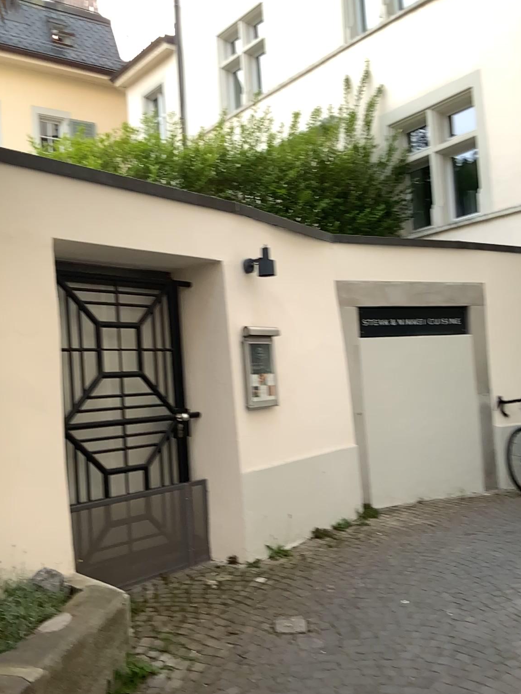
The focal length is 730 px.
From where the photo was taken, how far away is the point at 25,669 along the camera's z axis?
2534 millimetres

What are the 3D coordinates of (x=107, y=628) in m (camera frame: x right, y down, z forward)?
(-0.67, 1.23, 3.16)

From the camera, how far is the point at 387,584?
176 inches

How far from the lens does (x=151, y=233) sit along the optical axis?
15.0ft

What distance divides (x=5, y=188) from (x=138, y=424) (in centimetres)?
186

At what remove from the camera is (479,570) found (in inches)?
181

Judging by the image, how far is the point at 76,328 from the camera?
4624 millimetres

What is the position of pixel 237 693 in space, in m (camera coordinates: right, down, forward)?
(-0.10, 1.51, 3.15)

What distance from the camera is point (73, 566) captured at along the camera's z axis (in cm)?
392

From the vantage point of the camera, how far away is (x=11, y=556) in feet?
11.8

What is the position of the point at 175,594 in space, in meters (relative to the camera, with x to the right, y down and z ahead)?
(-0.51, 1.50, 4.39)

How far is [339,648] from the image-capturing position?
3.55 m

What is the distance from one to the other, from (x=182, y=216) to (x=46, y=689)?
3.10 meters

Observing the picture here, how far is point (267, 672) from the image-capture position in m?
3.33

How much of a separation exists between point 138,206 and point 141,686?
8.92ft
